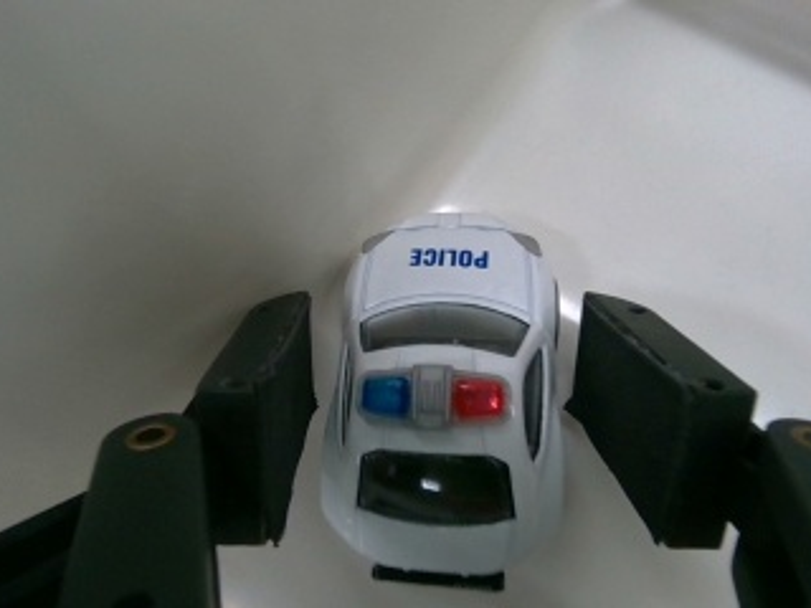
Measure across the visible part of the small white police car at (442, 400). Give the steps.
True size: about 6.1 cm
Opposite edges: (442, 214), (442, 573)
Apparent size = 573 - 214 = 359 px
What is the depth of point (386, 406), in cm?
8.4
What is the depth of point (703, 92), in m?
0.122
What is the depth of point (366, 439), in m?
0.086
